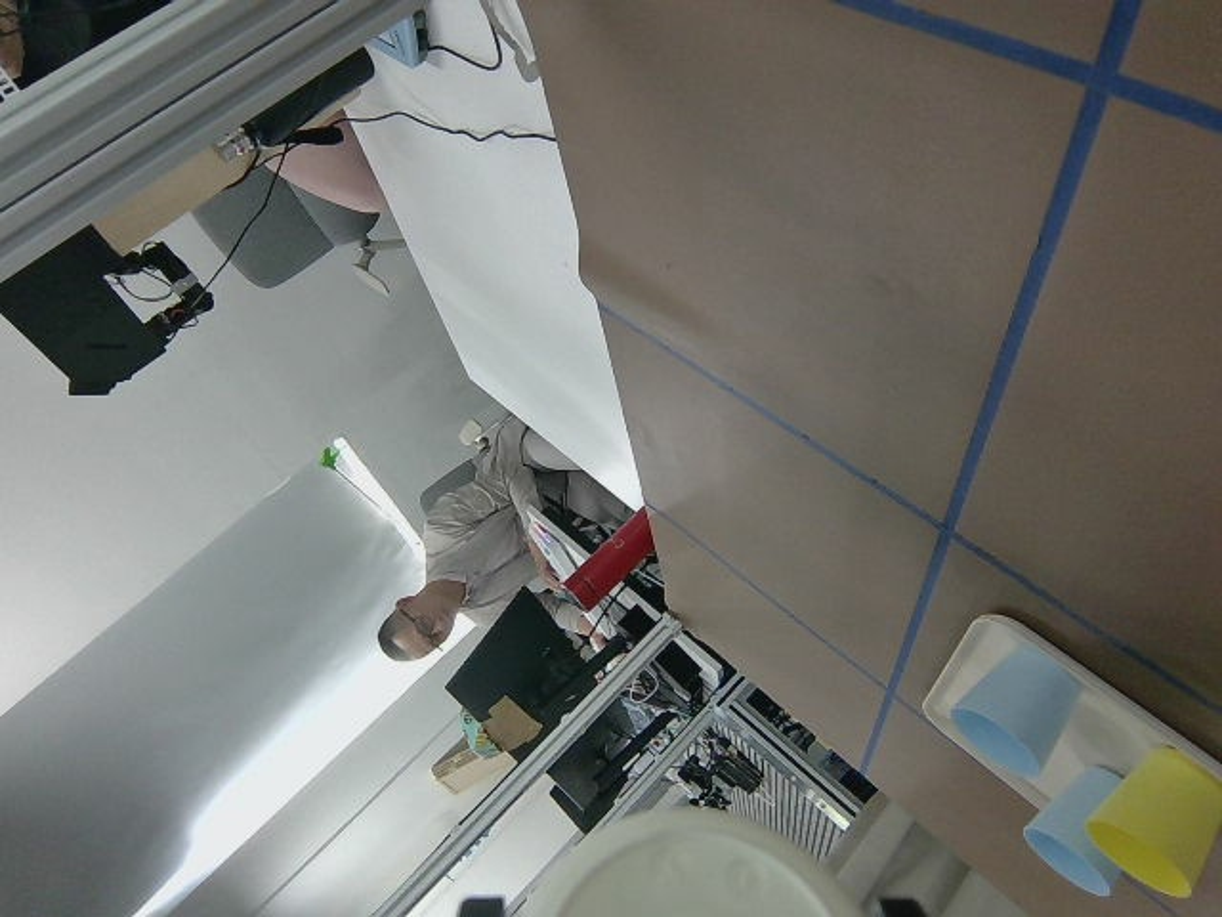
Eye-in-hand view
Prompt: How long is the cup at <1016, 711>, as best you can tell? Reply in plain English.
Response: Lengthwise, the cup at <1016, 711> comes in at around 98 millimeters.

